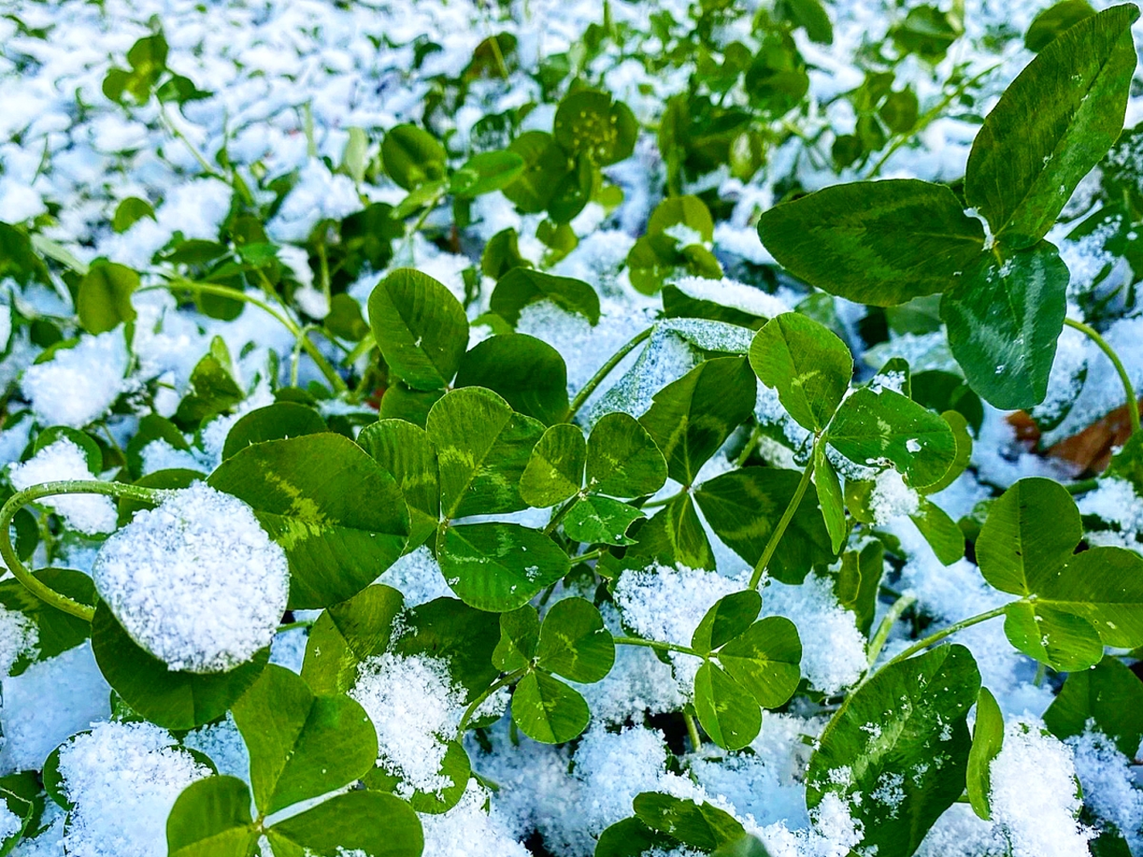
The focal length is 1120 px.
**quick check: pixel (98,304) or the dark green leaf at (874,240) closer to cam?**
The dark green leaf at (874,240).

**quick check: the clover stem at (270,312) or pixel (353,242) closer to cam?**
The clover stem at (270,312).

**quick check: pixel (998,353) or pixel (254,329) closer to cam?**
Pixel (998,353).

